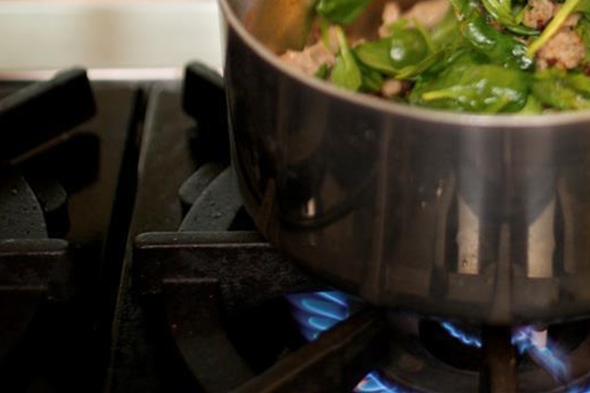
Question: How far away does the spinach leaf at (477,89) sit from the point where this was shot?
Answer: 28.6in

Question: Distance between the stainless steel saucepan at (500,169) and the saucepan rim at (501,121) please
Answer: 0.8in

